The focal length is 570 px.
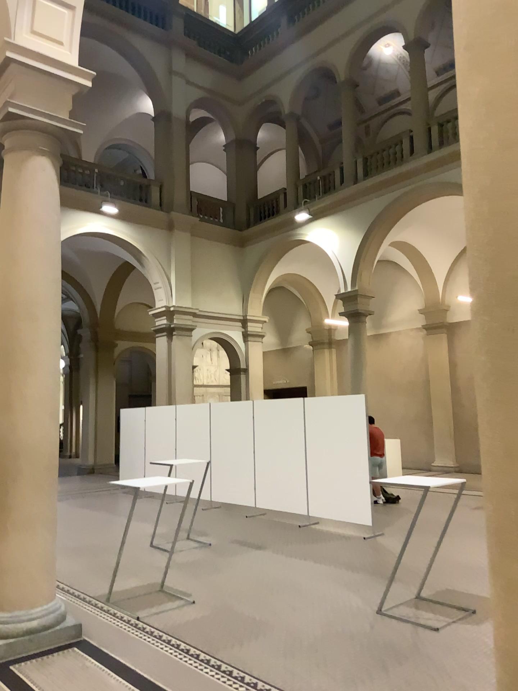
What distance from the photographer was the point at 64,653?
160 inches

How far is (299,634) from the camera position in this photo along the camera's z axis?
4.34 m

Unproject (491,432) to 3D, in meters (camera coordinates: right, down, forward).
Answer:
(0.59, 0.24, 1.46)

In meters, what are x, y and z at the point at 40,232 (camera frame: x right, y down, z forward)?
(-1.82, -0.89, 4.81)

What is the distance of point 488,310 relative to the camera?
1.48m

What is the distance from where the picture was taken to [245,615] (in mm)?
4684

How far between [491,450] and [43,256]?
166 inches

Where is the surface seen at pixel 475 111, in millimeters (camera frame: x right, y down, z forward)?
(600, -629, 1588)

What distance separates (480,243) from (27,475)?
398 cm

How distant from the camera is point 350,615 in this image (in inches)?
185

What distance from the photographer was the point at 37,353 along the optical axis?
15.2 ft

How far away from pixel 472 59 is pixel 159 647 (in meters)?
4.11

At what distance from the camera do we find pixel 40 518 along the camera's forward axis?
14.8 ft

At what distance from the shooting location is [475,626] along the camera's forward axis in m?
4.41

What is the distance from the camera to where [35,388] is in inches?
179
